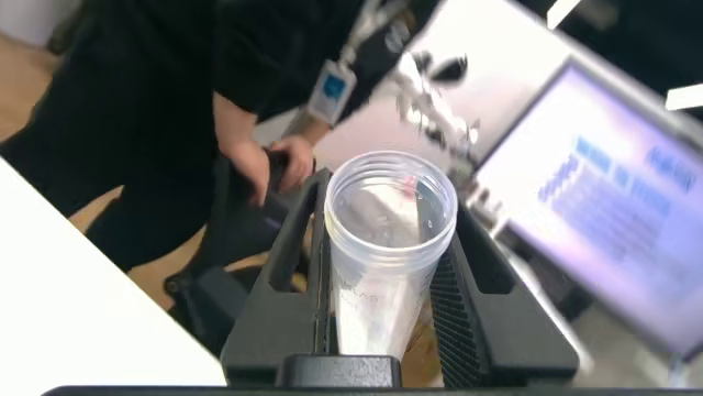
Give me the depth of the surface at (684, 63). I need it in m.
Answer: Roughly 3.19 meters.
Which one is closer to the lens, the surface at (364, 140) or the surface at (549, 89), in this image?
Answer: The surface at (549, 89).
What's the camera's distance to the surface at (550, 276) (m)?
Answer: Roughly 2.65 meters.
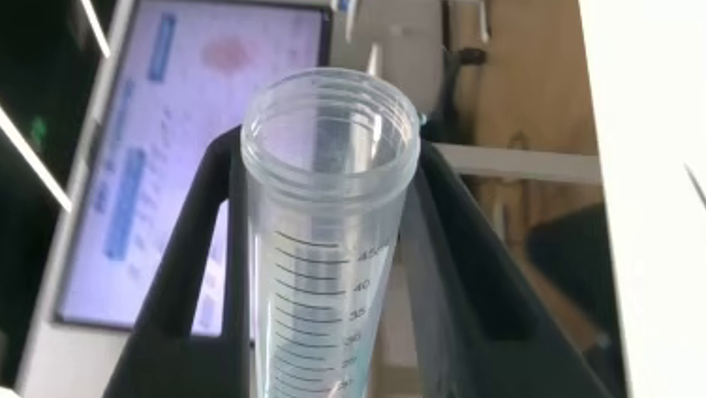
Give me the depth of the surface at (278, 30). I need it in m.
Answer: Roughly 3.26 meters.
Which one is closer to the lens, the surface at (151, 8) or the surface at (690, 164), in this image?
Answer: The surface at (690, 164).
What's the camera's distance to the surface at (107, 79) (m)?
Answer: Roughly 3.02 meters.
